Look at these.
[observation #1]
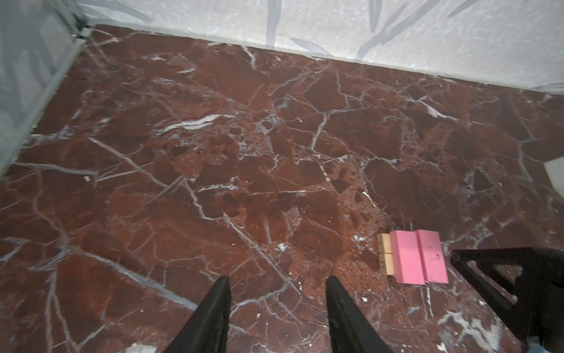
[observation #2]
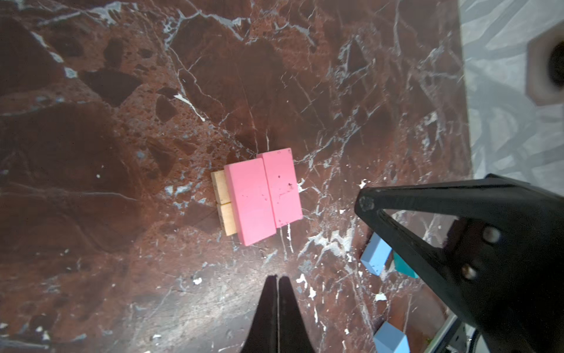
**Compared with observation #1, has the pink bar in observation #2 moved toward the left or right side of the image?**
Left.

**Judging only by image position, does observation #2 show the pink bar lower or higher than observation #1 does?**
Higher.

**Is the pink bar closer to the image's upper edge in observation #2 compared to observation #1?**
Yes.

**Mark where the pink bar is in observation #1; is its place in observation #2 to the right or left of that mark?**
Left.

